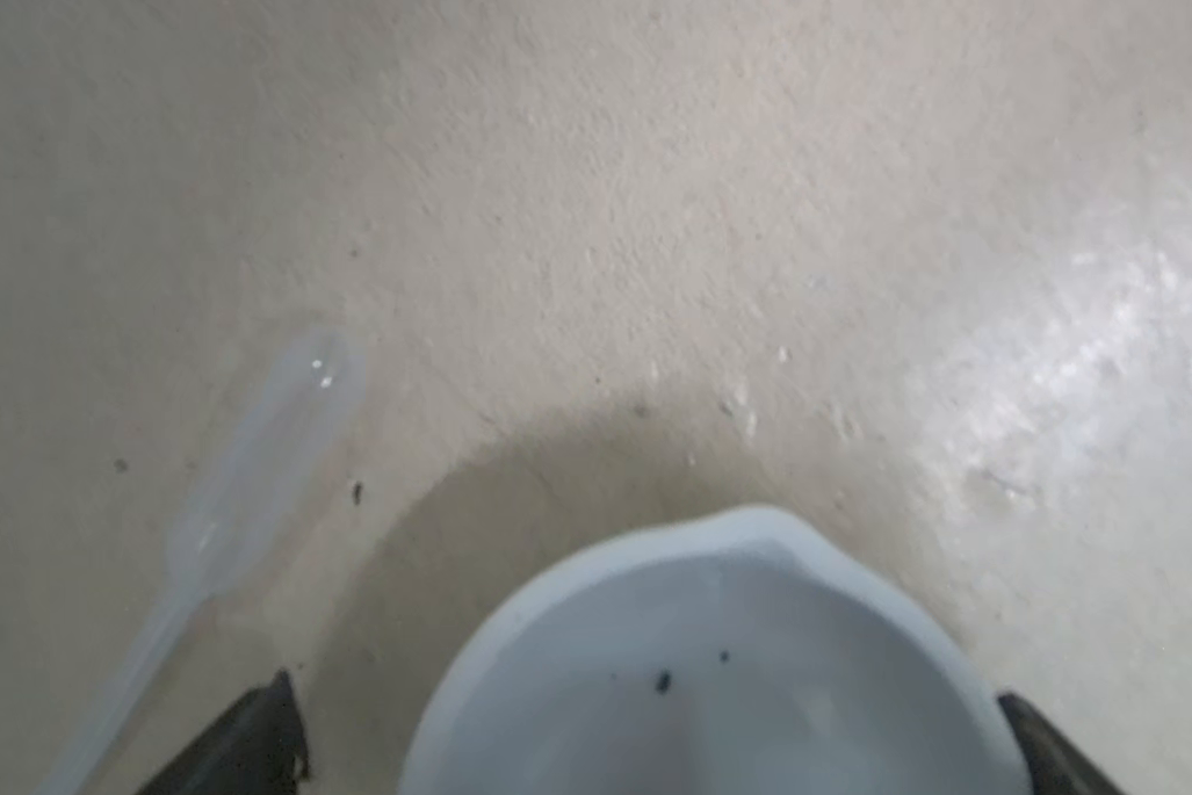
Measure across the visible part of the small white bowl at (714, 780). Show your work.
Physical span ≈ 6.6 cm
Edges: (405, 760), (1024, 760)
Span in the image = 1024 - 405 = 619 px
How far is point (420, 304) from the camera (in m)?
0.098
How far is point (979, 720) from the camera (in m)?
0.083
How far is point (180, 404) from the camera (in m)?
0.100
